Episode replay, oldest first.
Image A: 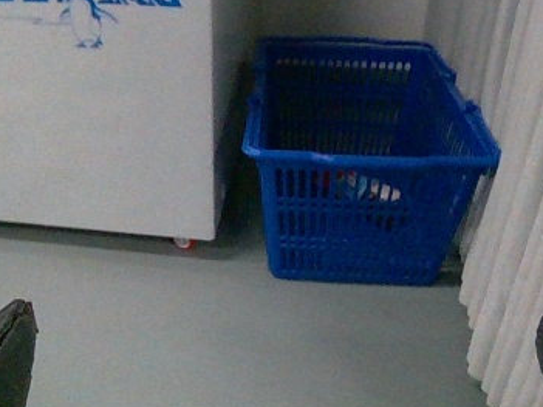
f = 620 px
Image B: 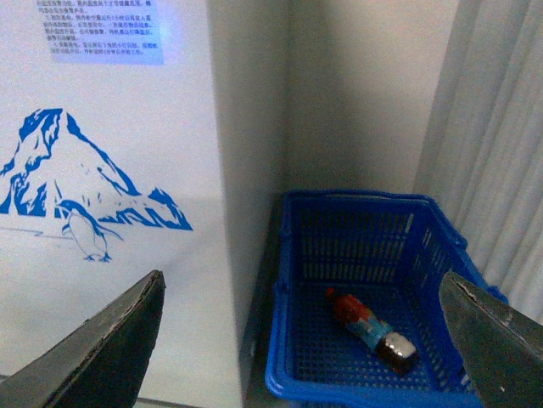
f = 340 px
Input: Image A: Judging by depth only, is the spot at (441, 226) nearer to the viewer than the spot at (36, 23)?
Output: No
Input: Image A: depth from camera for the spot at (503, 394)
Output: 711 mm
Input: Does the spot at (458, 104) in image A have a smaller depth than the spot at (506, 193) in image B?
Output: No
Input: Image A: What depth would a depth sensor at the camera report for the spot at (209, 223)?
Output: 933 mm
